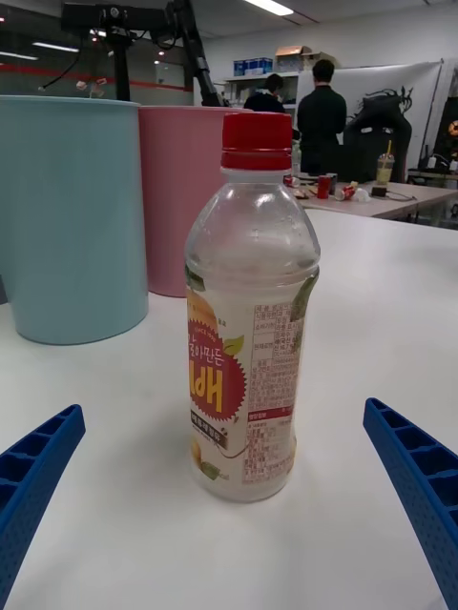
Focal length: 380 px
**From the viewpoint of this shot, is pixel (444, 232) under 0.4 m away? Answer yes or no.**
No

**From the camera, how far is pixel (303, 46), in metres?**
6.45

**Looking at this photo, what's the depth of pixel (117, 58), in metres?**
0.84

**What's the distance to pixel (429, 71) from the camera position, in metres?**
4.90

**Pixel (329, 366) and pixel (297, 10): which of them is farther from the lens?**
pixel (297, 10)

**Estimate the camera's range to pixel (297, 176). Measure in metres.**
2.52

